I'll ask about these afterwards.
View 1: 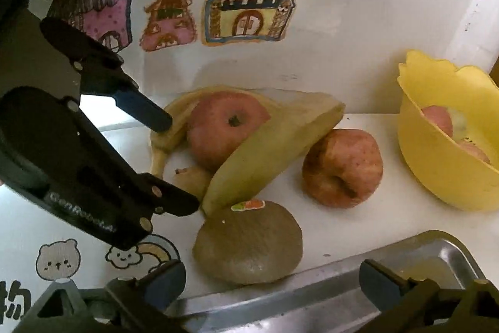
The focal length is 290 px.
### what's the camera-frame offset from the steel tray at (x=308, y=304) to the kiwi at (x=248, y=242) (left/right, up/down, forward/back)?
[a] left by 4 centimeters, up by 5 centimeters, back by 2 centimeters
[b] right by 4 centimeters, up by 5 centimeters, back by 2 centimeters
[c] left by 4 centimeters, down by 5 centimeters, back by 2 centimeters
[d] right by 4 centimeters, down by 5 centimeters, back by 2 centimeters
a

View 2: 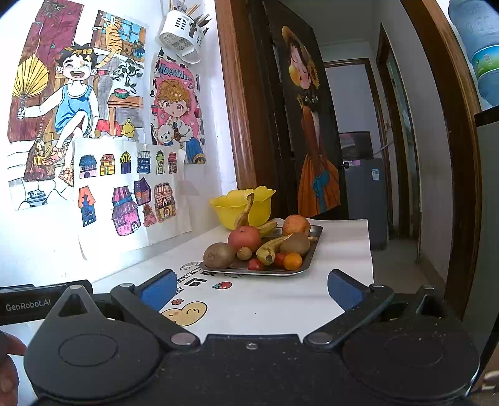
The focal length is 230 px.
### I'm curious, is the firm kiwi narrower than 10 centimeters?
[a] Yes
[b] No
a

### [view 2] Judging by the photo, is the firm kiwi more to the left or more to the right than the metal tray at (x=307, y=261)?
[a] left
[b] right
a

